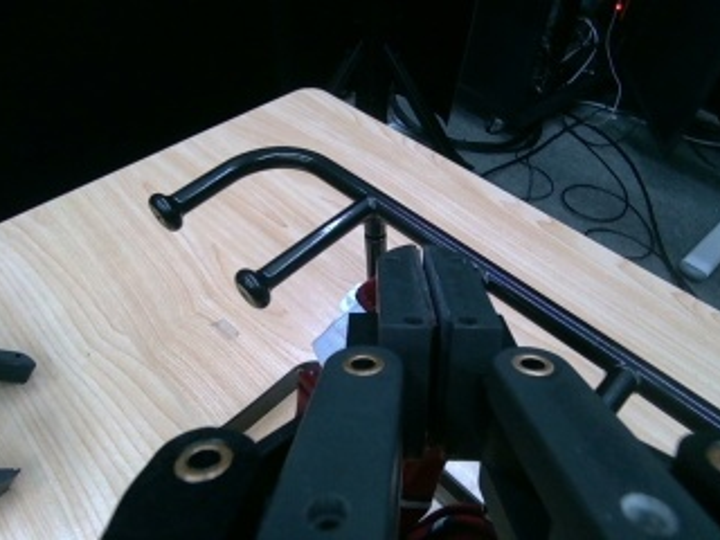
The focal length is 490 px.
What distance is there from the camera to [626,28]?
1.550 m

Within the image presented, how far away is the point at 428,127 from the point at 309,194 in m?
1.062

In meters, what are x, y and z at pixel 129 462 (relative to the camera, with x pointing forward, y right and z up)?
(0.294, -0.136, -0.114)

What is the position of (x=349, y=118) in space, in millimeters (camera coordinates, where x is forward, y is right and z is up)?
(541, -11, 168)

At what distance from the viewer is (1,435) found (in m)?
0.307

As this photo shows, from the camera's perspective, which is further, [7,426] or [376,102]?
[376,102]

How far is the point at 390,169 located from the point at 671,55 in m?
1.294

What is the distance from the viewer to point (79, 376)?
333 mm

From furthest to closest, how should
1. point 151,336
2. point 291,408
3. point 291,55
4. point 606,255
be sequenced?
point 291,55
point 606,255
point 151,336
point 291,408

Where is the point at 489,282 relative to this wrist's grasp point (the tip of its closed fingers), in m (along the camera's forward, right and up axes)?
(0.023, 0.023, 0.003)

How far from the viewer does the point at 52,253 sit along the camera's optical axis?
0.409 m

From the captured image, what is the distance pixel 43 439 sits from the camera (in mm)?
304

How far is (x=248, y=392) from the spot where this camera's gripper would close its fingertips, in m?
0.238

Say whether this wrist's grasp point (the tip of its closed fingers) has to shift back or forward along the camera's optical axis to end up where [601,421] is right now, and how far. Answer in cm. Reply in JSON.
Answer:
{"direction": "back", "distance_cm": 5.3}

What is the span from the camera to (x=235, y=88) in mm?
1221

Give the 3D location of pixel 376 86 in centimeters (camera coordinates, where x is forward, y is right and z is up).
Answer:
(145.0, 5.1, 54.5)

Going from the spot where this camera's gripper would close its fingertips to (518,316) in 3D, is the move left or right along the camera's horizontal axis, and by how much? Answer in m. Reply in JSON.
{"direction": "right", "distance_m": 0.104}

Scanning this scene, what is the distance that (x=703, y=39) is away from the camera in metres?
1.196

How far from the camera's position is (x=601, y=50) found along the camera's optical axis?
156.9 centimetres

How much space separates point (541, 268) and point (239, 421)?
25.5cm

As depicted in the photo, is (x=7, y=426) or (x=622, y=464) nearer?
(x=622, y=464)

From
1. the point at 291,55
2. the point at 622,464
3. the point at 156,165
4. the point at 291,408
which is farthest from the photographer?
the point at 291,55

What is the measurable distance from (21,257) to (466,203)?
14.88 inches

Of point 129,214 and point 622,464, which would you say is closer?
point 622,464

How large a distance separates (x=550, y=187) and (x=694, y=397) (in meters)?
1.455

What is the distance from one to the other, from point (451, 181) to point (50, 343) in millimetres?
353

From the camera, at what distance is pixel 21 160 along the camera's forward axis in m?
0.949
